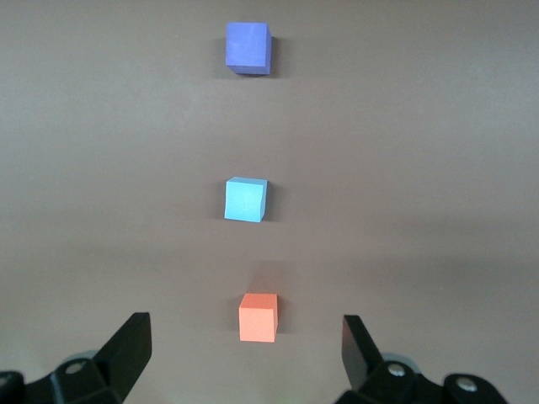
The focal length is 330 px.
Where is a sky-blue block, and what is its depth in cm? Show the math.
Position in the image: (246, 193)
Edge pixels: (243, 221), (247, 179)
Apparent span = sqrt((247 - 243)**2 + (221 - 179)**2) = 42 px
Actual span ~ 6.8 cm
Distance from the camera = focal length * actual span / apparent span = 330 * 6.8 / 42 = 53.4 cm
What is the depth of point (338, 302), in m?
0.60
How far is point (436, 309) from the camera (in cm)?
58.0
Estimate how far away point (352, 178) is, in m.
0.55
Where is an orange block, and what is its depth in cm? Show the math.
Position in the image: (258, 306)
Edge pixels: (258, 294), (258, 341)
Apparent span = 341 - 294 = 47 px
Actual span ~ 8.1 cm
Distance from the camera = focal length * actual span / apparent span = 330 * 8.1 / 47 = 56.9 cm
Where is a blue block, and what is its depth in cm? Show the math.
Position in the image: (248, 38)
Edge pixels: (226, 48), (270, 48)
Apparent span = 270 - 226 = 44 px
Actual span ~ 6.7 cm
Distance from the camera = focal length * actual span / apparent span = 330 * 6.7 / 44 = 50.2 cm
